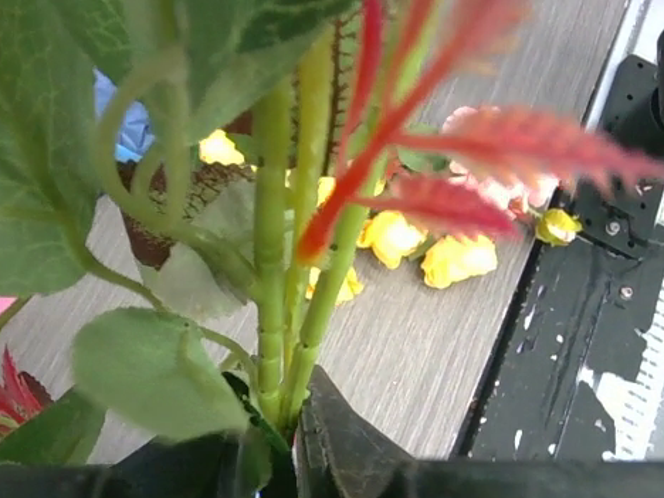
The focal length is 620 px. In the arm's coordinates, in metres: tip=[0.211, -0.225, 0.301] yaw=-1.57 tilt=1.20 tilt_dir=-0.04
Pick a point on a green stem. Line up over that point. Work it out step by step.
Green stem: at (274, 107)
Spot straight below the gripper: (272, 369)
Gap right in the image ≈ -0.009 m
Gap up in the image ≈ 0.014 m
Image right, in the arm's axes = (cos(yaw), sin(yaw)) = (cos(-1.57), sin(-1.57)) = (0.001, -1.000)
Image up, in the arm's axes = (-sin(yaw), cos(yaw)) = (1.000, 0.001)
Move = gap right × image right + gap up × image up = -0.009 × (0.001, -1.000) + 0.014 × (1.000, 0.001) = (0.014, 0.009) m
Goal = tip + move = (0.211, -0.225) + (0.014, 0.009) = (0.225, -0.216) m
Length of the move = √(0.014² + 0.009²) = 0.017 m
Lined up to begin with (within 0.02 m)? 0.017 < 0.02, so yes
